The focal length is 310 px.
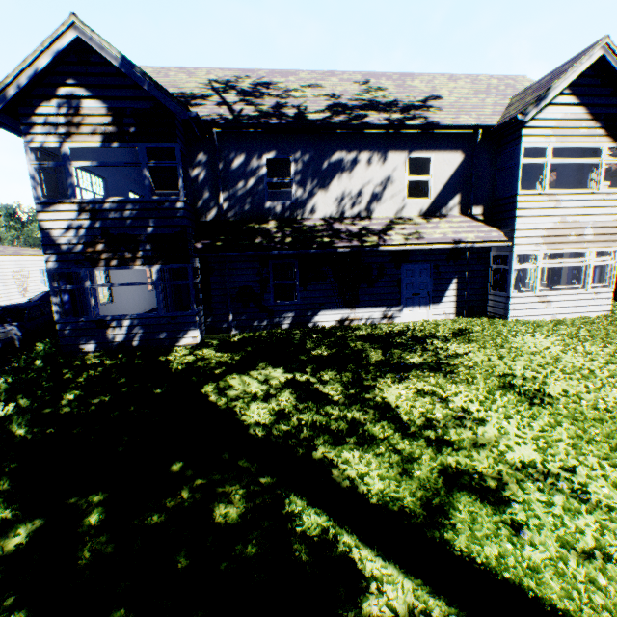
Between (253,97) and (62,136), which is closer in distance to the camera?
(62,136)

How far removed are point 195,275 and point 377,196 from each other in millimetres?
7039

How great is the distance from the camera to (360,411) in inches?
235

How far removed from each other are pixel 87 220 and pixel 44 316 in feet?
22.7

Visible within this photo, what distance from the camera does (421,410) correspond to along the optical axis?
595cm

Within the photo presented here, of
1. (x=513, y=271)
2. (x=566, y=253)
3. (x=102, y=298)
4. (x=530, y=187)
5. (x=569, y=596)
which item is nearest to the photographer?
(x=569, y=596)

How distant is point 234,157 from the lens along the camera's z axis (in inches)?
406

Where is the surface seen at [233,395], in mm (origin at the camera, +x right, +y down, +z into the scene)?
(-1625, 1898, 6711)

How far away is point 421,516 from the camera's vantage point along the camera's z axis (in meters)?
3.84

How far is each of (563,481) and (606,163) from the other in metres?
13.4

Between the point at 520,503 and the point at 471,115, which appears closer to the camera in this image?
the point at 520,503

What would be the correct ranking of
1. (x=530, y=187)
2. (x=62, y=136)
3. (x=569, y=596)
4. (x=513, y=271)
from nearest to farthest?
(x=569, y=596)
(x=62, y=136)
(x=513, y=271)
(x=530, y=187)

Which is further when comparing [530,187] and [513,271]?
[530,187]

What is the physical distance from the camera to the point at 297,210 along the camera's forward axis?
35.5 ft

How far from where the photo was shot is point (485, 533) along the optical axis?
3.65m

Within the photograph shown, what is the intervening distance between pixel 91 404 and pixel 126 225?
5.39 m

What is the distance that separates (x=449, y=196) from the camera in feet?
37.2

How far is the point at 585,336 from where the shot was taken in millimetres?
9539

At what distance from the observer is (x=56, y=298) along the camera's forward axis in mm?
9375

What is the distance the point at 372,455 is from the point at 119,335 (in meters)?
8.62

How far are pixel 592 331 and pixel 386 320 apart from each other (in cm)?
661

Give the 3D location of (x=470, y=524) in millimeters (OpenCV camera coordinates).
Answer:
(1972, 2627, 3744)

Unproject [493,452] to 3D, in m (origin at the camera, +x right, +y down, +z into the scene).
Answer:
(2.94, 2.30, 4.91)
